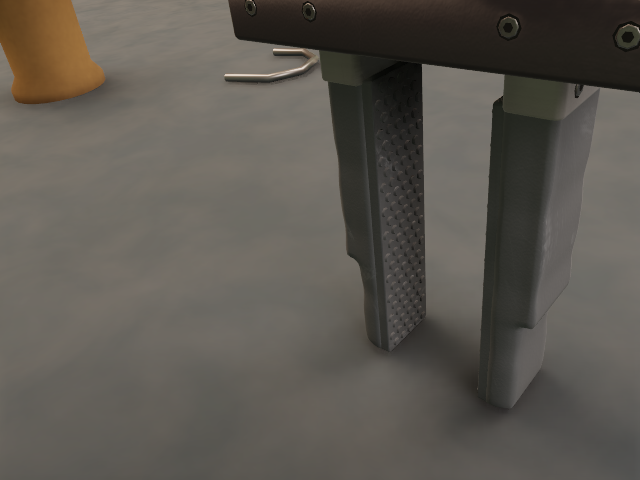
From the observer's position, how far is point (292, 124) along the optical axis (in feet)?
1.274

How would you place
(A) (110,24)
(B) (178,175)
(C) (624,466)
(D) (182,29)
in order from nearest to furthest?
(C) (624,466) < (B) (178,175) < (D) (182,29) < (A) (110,24)

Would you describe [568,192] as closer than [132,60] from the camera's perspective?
Yes

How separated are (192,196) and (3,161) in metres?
0.166

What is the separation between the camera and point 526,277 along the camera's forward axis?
145 mm

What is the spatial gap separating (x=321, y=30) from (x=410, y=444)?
11.9 centimetres

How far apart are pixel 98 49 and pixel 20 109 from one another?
0.177 meters

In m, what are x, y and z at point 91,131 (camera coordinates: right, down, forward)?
(-0.168, -0.080, 0.421)

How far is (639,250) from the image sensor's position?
0.769 ft

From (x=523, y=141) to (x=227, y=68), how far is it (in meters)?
0.429

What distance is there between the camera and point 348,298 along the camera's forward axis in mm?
230

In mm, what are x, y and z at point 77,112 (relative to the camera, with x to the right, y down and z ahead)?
(-195, -102, 460)

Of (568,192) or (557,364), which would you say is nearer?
(568,192)

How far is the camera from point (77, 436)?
188 mm

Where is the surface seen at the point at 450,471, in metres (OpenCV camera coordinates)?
(0.037, 0.065, 0.162)

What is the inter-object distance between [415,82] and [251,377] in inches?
4.43

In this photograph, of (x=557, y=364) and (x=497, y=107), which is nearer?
(x=497, y=107)

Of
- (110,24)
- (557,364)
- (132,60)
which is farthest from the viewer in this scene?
(110,24)

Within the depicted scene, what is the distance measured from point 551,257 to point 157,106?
0.374m

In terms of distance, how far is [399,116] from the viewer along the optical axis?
6.42 inches

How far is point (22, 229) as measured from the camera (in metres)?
0.309

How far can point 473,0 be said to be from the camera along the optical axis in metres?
0.108

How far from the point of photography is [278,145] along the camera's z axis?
14.26 inches
